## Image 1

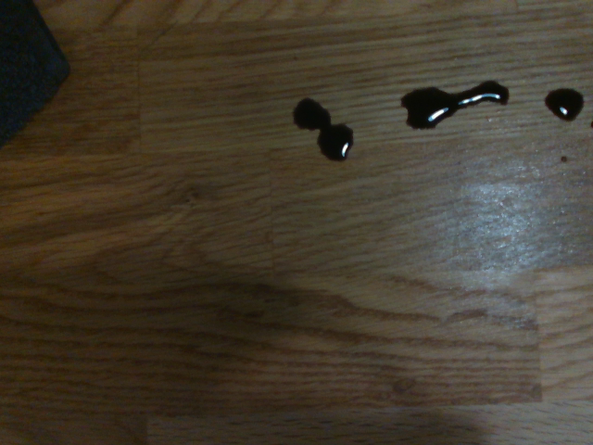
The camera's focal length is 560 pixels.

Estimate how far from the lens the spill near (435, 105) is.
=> I'd estimate 21.0 cm.
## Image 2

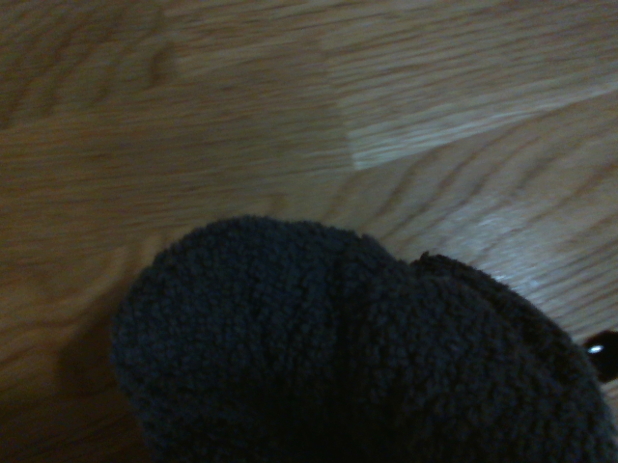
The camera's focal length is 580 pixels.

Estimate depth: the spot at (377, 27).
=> 18.8 cm from the camera.
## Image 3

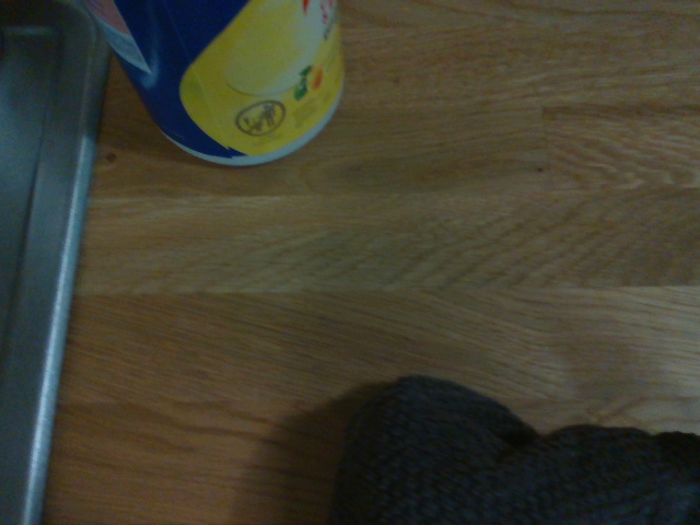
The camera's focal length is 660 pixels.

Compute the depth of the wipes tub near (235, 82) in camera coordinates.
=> 26.0 cm.
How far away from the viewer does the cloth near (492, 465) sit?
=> Approximately 21.1 cm.
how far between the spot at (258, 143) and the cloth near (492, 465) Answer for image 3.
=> I get 17.1 cm.
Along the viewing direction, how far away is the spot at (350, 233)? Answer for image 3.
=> Close to 30.6 cm.
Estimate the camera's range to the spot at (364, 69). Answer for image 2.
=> Somewhere near 18.5 cm.
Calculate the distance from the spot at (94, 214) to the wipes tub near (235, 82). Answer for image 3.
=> approx 10.5 cm
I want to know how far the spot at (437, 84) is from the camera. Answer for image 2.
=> Somewhere near 18.7 cm.
